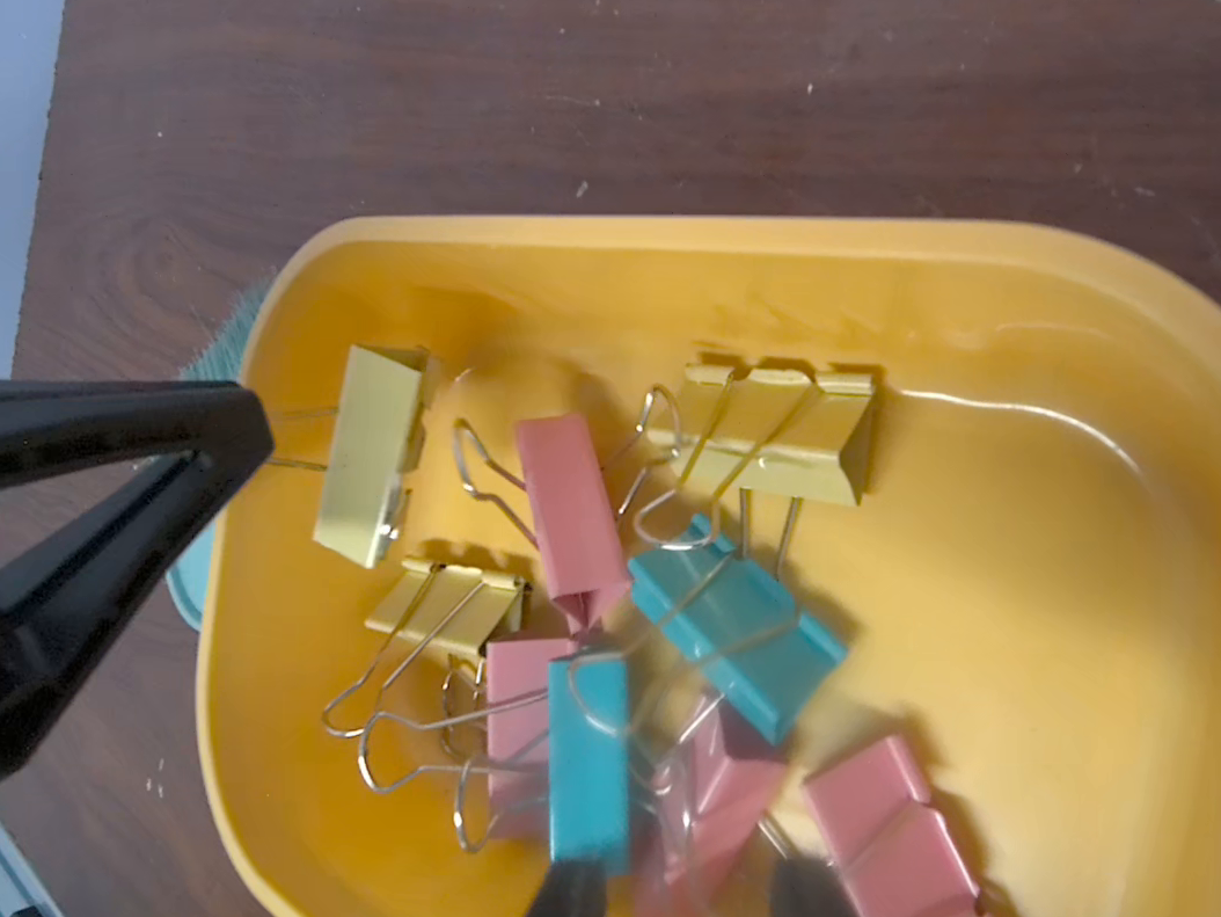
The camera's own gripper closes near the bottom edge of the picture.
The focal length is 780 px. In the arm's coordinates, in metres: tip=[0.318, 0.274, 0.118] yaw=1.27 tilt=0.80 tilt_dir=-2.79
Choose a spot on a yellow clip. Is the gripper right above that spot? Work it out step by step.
Yellow clip: at (790, 416)
Spot straight below the gripper: (873, 767)
Gap right in the image ≈ -0.017 m
Gap up in the image ≈ 0.074 m
Image right, in the arm's axes = (cos(yaw), sin(yaw)) = (cos(1.27), sin(1.27)) = (0.296, 0.955)
Image up, in the arm's axes = (-sin(yaw), cos(yaw)) = (-0.955, 0.296)
Move = gap right × image right + gap up × image up = -0.017 × (0.296, 0.955) + 0.074 × (-0.955, 0.296) = (-0.076, 0.006) m
Target = tip + move = (0.318, 0.274) + (-0.076, 0.006) = (0.242, 0.280) m
Length of the move = √((-0.076)² + 0.006²) = 0.076 m
Lined up (within 0.02 m)? 0.076 ≥ 0.02, so no
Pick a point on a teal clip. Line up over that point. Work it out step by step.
Teal clip: at (728, 615)
Spot straight below the gripper: (873, 767)
Gap right in the image ≈ -0.033 m
Gap up in the image ≈ 0.031 m
Image right, in the arm's axes = (cos(yaw), sin(yaw)) = (cos(1.27), sin(1.27)) = (0.296, 0.955)
Image up, in the arm's axes = (-sin(yaw), cos(yaw)) = (-0.955, 0.296)
Move = gap right × image right + gap up × image up = -0.033 × (0.296, 0.955) + 0.031 × (-0.955, 0.296) = (-0.039, -0.022) m
Target = tip + move = (0.318, 0.274) + (-0.039, -0.022) = (0.279, 0.252) m
Length of the move = √((-0.039)² + (-0.022)²) = 0.045 m
Lined up before moving (within 0.02 m)? 0.045 ≥ 0.02, so no
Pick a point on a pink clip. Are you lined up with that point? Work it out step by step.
Pink clip: at (574, 518)
Spot straight below the gripper: (873, 767)
Gap right in the image ≈ -0.078 m
Gap up in the image ≈ 0.053 m
Image right, in the arm's axes = (cos(yaw), sin(yaw)) = (cos(1.27), sin(1.27)) = (0.296, 0.955)
Image up, in the arm's axes = (-sin(yaw), cos(yaw)) = (-0.955, 0.296)
Move = gap right × image right + gap up × image up = -0.078 × (0.296, 0.955) + 0.053 × (-0.955, 0.296) = (-0.074, -0.059) m
Target = tip + move = (0.318, 0.274) + (-0.074, -0.059) = (0.244, 0.215) m
Length of the move = √((-0.074)² + (-0.059)²) = 0.095 m
Lined up (within 0.02 m)? 0.095 ≥ 0.02, so no
